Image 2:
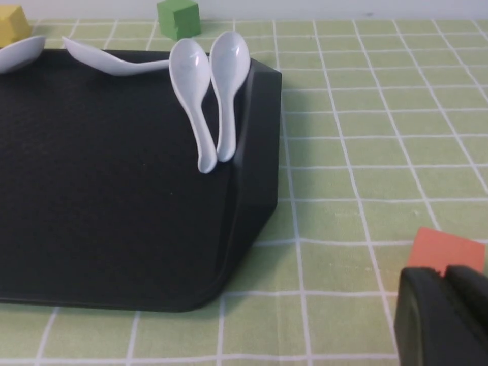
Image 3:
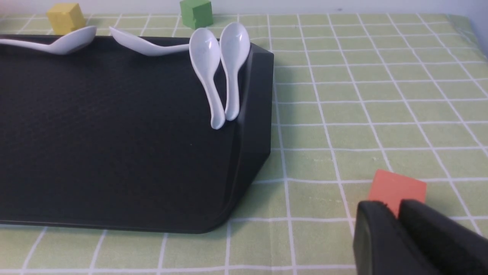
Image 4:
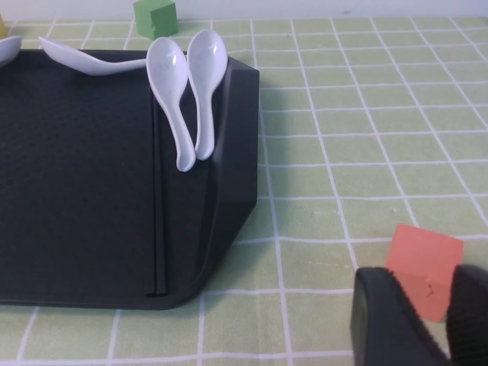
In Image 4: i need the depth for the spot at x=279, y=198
By my estimate, the spot at x=279, y=198 is 0.335 m from the camera.
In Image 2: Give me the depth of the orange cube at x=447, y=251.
Along the camera's viewing axis, the orange cube at x=447, y=251 is 0.268 m out.
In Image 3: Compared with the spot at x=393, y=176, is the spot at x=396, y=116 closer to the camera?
no
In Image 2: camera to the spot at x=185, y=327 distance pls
Looking through the camera, the spot at x=185, y=327 is about 0.258 m away.
